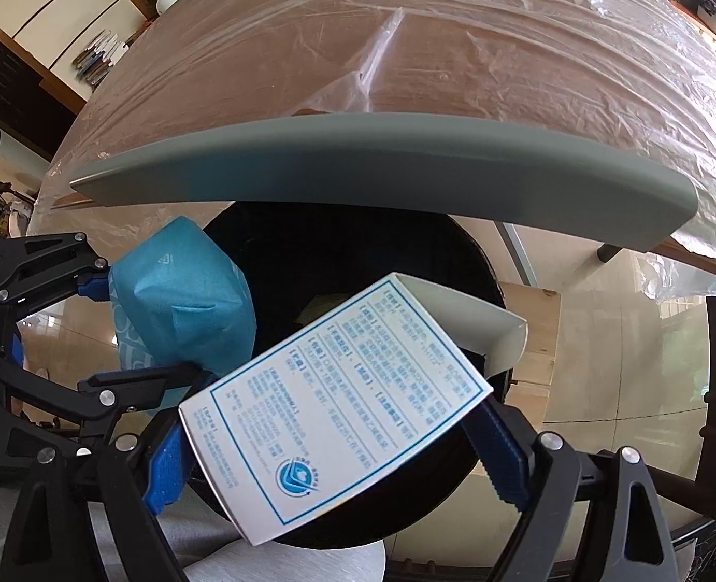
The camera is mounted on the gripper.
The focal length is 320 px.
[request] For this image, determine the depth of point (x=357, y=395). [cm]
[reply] Looks like 8.5 centimeters.
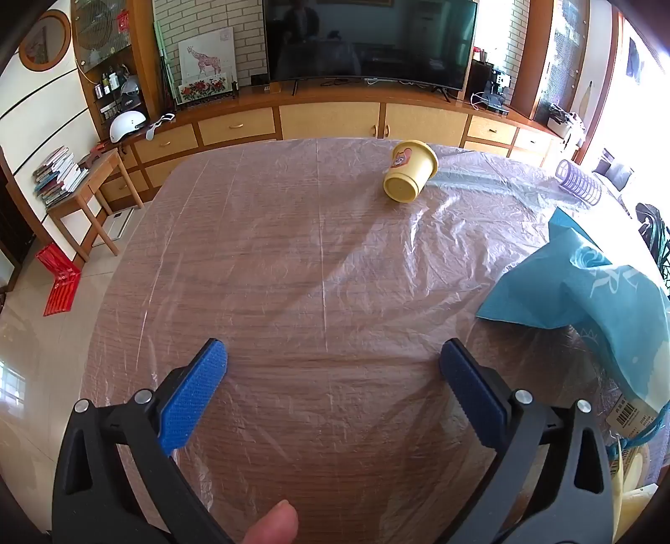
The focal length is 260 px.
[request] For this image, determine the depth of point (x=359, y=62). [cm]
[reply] Looks like 111.2 centimeters.
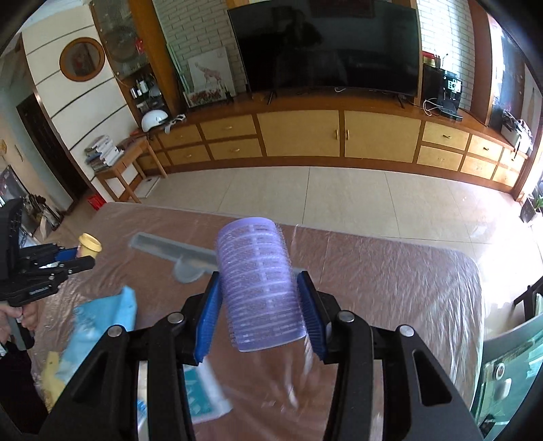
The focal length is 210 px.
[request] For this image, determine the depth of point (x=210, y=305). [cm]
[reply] Looks like 8.9 centimeters.
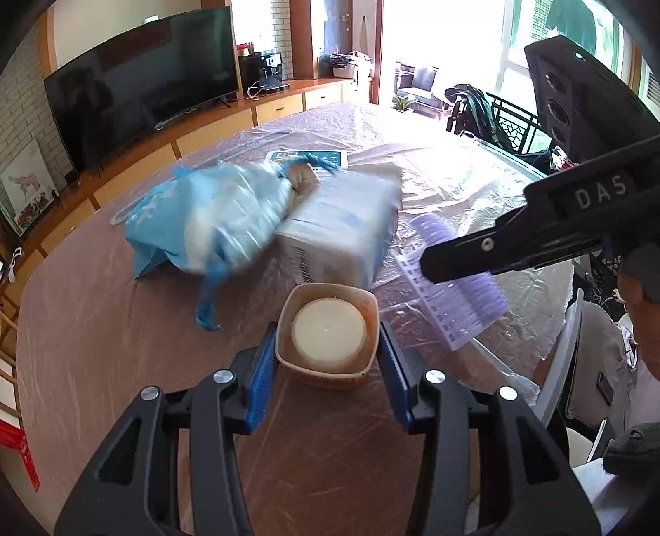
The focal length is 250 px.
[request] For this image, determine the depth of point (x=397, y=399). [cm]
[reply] Looks like 7.5 centimeters.
